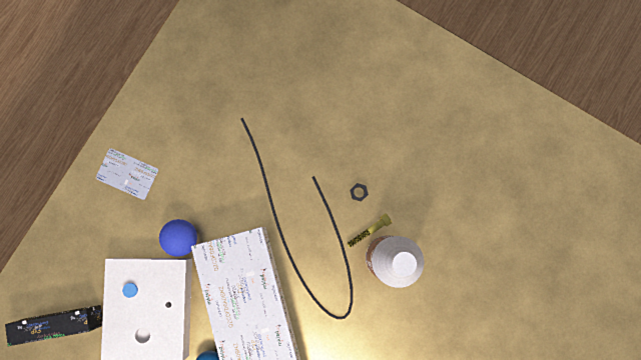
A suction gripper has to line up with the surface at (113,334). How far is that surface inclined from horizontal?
0°
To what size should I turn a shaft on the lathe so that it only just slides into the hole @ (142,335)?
0.9 in
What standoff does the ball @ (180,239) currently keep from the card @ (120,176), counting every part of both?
2.4 in
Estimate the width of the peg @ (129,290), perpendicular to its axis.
0.8 in
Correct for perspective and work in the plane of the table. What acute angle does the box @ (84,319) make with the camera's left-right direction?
10°
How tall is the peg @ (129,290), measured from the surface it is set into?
0.3 in
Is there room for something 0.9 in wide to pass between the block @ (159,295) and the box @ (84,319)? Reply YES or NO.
NO
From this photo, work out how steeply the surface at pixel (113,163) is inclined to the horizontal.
0°
